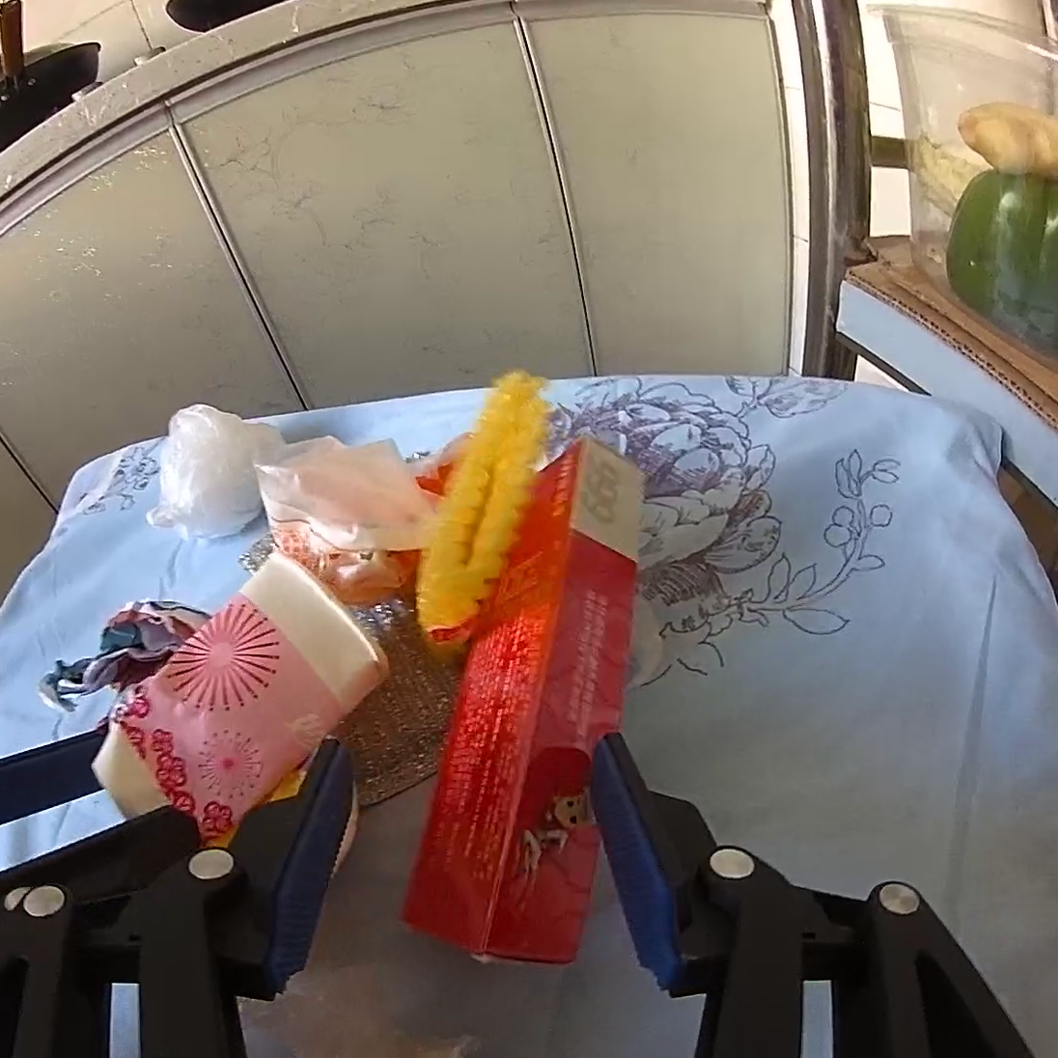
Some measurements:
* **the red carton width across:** 41 millimeters
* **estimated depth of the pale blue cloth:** 147 millimeters
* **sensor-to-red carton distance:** 114 millimeters
